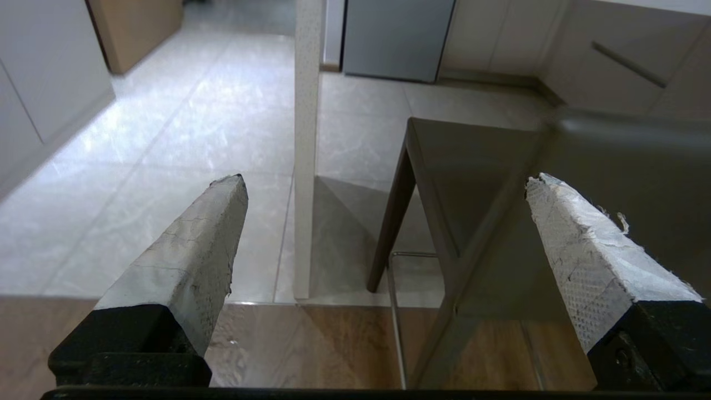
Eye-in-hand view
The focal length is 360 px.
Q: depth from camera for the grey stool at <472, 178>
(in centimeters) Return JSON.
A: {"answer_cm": 56.5}
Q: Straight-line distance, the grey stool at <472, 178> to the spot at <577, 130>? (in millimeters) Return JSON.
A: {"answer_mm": 320}
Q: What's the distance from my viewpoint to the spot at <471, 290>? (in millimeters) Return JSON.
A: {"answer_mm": 379}
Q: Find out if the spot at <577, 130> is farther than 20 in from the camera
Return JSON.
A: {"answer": false}
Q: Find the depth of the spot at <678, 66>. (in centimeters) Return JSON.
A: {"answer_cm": 141.6}
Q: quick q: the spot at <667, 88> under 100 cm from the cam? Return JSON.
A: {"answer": false}
